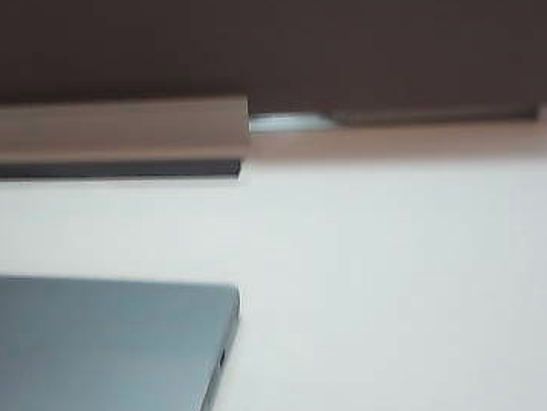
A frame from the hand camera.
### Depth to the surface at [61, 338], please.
roughly 439 millimetres

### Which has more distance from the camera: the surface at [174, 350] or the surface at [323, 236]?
the surface at [323, 236]

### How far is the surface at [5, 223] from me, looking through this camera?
roughly 649 millimetres

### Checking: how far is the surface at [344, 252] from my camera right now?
roughly 566 millimetres

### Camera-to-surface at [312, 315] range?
roughly 488 millimetres

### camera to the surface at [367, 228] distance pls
roughly 602 millimetres

